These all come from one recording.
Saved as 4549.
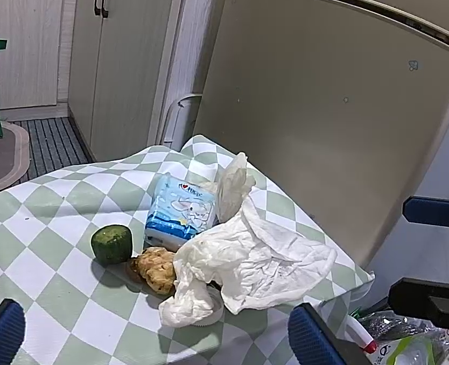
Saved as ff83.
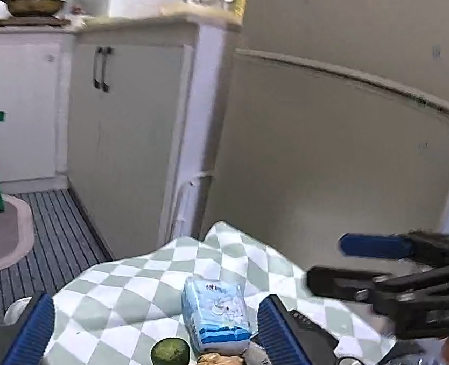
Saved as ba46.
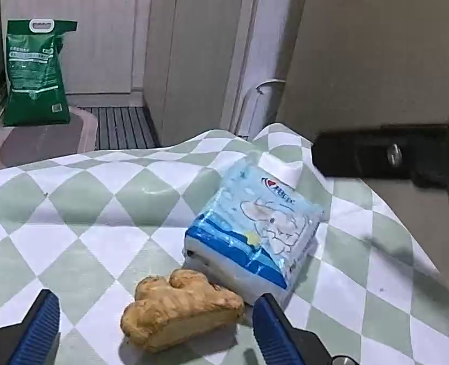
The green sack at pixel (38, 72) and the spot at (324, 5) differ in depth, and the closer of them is the spot at (324, 5).
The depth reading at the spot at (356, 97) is 34.8 cm.
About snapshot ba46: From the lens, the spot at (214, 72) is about 56.3 cm away.
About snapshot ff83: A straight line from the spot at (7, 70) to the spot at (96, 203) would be 65.5 cm long.
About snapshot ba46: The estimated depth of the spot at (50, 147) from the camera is 97.6 cm.
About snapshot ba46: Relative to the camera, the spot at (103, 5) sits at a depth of 106.5 cm.
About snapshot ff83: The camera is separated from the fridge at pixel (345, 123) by 39.2 cm.
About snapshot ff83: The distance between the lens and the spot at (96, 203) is 102.0 cm.
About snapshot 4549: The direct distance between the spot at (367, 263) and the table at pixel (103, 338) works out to 31.1 cm.
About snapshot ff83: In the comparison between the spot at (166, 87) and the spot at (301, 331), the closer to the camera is the spot at (301, 331).
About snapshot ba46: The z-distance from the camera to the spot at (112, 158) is 23.0 cm.
